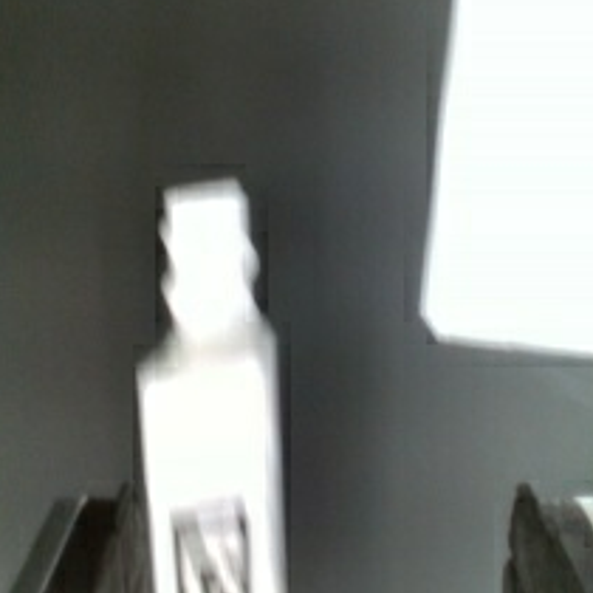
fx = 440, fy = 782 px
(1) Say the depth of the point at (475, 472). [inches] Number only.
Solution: 5.7
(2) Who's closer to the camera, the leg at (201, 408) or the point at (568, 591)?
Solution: point at (568, 591)
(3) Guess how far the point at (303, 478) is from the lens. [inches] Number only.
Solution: 5.7
